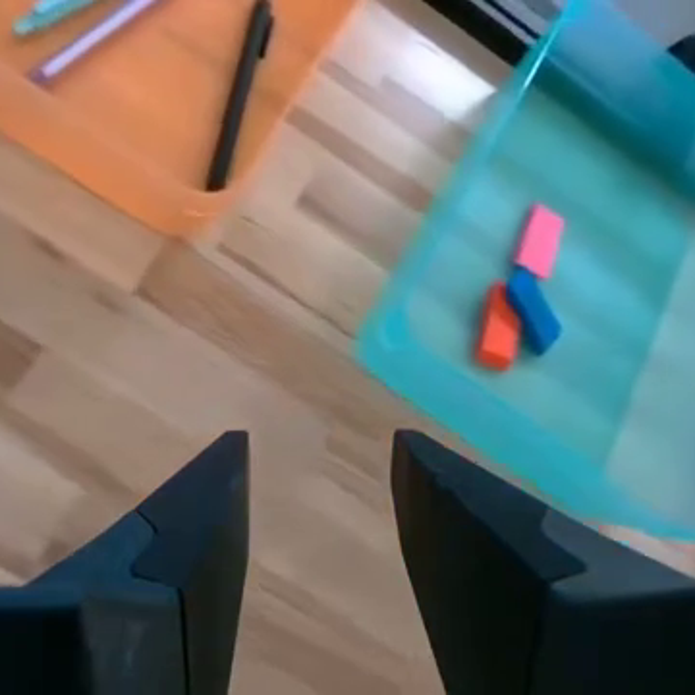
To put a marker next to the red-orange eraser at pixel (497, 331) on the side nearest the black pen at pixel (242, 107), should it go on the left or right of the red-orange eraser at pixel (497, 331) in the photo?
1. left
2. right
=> 1. left
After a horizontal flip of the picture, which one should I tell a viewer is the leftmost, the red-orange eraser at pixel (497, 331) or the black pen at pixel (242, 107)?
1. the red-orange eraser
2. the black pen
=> 1. the red-orange eraser
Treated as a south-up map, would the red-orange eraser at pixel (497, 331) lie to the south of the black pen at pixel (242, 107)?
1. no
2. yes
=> 1. no
